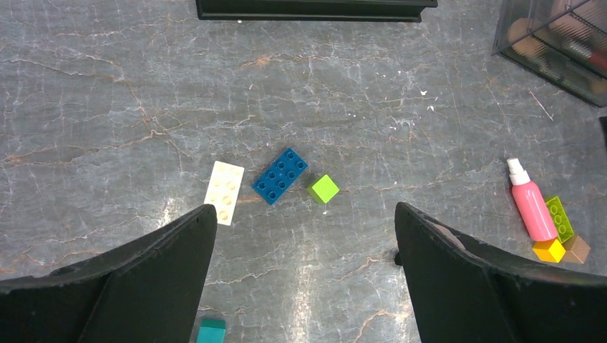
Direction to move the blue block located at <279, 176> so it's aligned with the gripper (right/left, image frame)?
Right.

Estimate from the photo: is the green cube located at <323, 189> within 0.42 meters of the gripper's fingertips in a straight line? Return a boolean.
True

